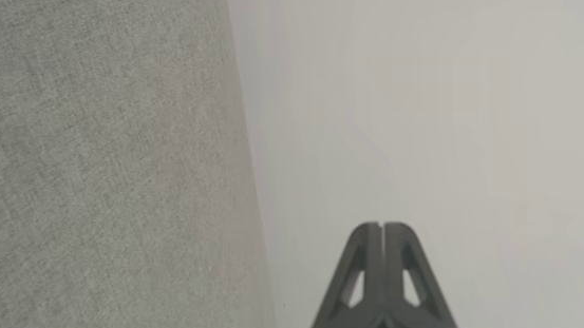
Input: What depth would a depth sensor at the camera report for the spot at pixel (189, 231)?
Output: ~332 mm
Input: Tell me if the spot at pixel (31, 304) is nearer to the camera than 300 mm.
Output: Yes
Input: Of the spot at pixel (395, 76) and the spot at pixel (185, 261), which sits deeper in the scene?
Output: The spot at pixel (395, 76)
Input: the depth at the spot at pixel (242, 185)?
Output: ~441 mm
